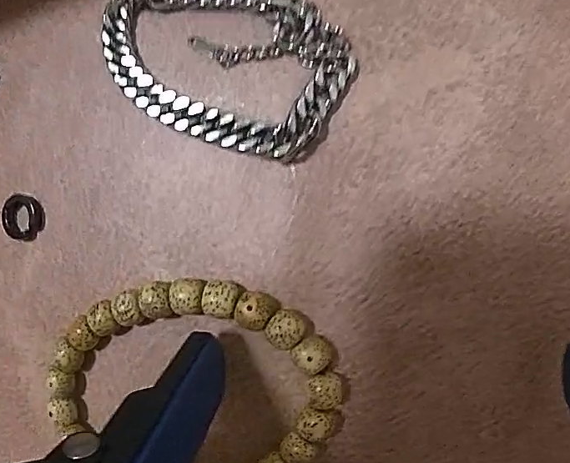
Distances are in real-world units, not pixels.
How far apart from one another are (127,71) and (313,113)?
5.4 centimetres

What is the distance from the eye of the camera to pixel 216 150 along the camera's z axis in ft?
0.43

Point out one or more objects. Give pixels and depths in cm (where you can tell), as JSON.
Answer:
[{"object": "pink mat", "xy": [439, 54], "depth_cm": 12.2}, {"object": "bead bracelet", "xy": [256, 311]}]

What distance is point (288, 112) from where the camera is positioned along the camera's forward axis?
127mm

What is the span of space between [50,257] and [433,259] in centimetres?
10.5

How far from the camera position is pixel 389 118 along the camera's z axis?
0.12 meters

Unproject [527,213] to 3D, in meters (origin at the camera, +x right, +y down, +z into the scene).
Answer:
(0.060, -0.004, 0.118)

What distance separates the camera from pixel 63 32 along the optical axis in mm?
138

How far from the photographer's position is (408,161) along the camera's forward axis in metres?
0.12

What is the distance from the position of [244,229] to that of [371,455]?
0.07 metres

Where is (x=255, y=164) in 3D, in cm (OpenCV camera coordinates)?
(-0.7, -1.7, 12.8)

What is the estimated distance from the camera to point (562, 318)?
0.12m

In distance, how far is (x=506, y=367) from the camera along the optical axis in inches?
4.69

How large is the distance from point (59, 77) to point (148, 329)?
7.6 cm

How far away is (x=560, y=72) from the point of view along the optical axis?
11.7cm

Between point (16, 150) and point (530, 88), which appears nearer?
point (530, 88)
